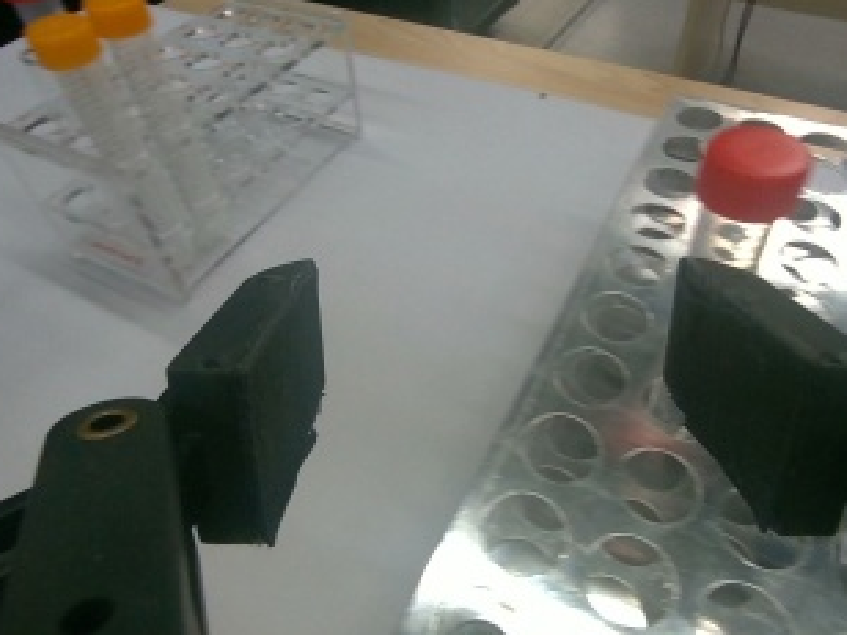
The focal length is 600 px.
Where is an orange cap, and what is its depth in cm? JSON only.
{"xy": [108, 12], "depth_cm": 21.0}
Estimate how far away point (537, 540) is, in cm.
13.1
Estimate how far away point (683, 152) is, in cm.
22.8
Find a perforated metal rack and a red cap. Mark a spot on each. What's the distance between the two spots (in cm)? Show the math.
Perforated metal rack: at (606, 542), depth: about 13.0 cm
Red cap: at (754, 166), depth: about 11.8 cm
Gap across the image: about 8.4 cm
Depth gap = 13.0 - 11.8 = 1.2 cm
Total distance = sqrt(gap across the image^2 + depth gap^2) = sqrt(8.4^2 + 1.2^2) = 8.5 cm
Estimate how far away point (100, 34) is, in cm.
21.4
